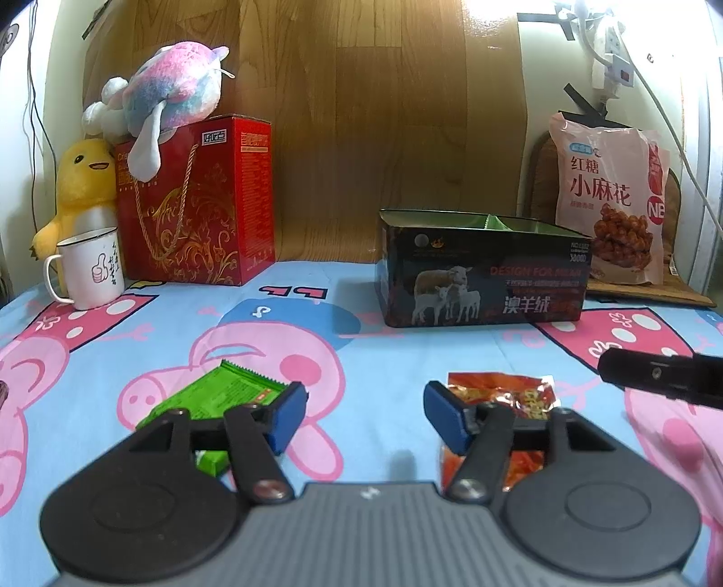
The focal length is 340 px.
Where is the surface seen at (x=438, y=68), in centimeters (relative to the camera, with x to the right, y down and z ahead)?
(9.0, -32.1, 35.6)

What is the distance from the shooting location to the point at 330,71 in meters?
0.37

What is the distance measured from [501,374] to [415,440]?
0.07 meters

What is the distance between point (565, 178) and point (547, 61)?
201mm

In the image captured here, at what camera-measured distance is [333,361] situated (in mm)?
229

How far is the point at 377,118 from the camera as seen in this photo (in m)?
0.39

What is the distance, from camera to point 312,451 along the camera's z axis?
0.16 meters

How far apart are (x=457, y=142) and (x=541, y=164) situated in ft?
0.45

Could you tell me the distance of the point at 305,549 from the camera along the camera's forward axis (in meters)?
0.04

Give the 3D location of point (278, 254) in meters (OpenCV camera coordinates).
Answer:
(-0.133, -0.081, 0.471)

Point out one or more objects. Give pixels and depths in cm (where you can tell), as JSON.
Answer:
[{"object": "white mug", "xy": [91, 271], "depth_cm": 28.2}, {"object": "black open tin box", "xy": [484, 271], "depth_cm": 26.0}, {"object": "large pink snack bag", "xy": [610, 203], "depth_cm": 35.1}, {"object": "green snack packet", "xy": [213, 398], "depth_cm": 16.1}, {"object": "plush toy", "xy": [158, 95], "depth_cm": 26.2}, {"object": "red snack packet", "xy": [502, 393]}]

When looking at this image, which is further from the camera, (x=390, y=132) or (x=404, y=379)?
(x=390, y=132)

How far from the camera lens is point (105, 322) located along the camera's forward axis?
265 millimetres

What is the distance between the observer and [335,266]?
0.42 metres

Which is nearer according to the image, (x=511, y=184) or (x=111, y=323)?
(x=111, y=323)

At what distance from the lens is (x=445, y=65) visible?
353mm

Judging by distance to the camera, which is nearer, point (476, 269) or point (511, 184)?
point (476, 269)

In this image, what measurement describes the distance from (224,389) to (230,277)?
0.23 metres
